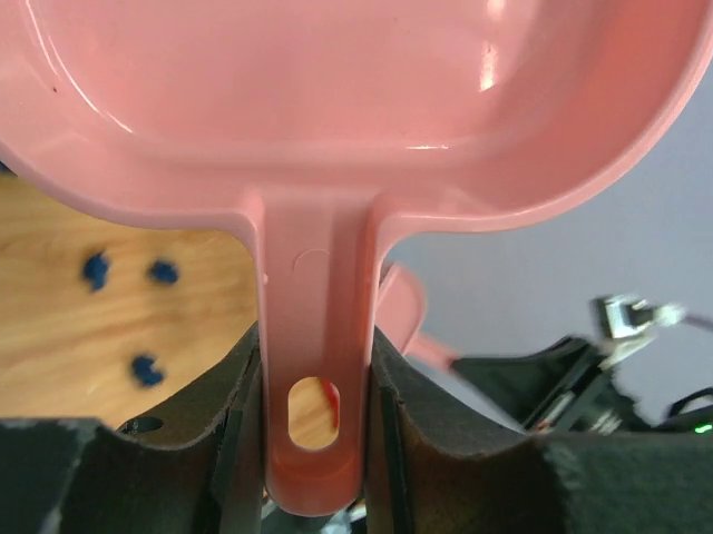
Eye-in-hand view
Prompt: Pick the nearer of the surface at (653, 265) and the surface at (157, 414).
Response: the surface at (157, 414)

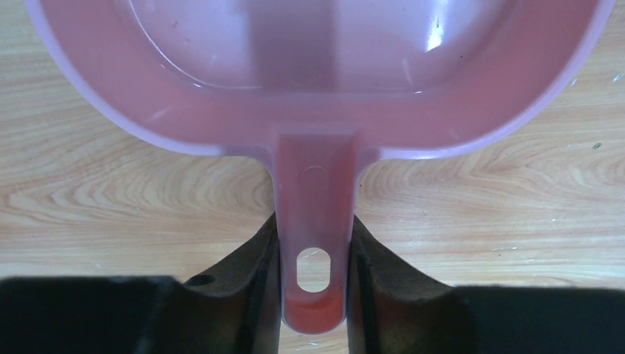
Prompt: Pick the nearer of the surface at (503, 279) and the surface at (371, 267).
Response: the surface at (371, 267)

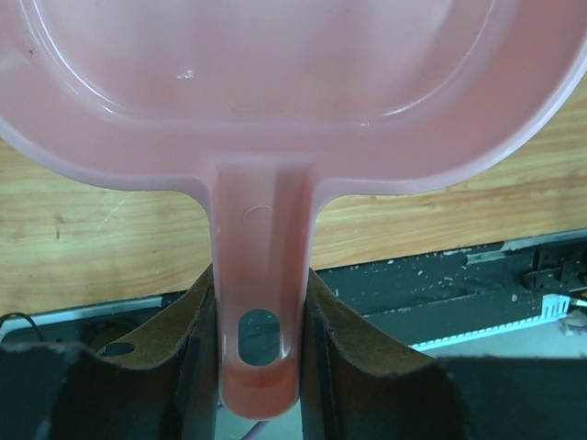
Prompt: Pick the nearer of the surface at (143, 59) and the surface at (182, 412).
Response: the surface at (182, 412)

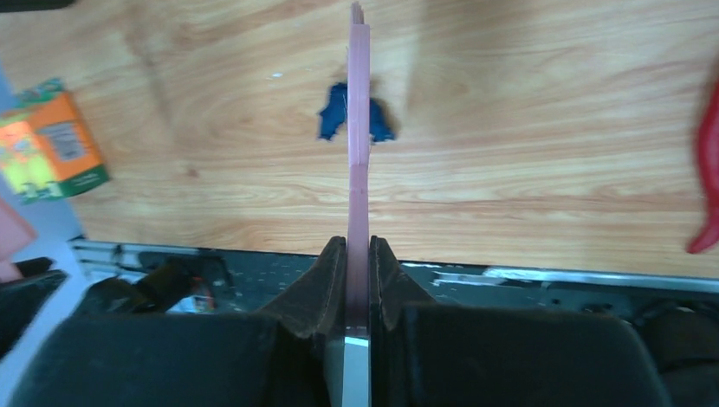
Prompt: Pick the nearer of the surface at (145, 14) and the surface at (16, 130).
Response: the surface at (145, 14)

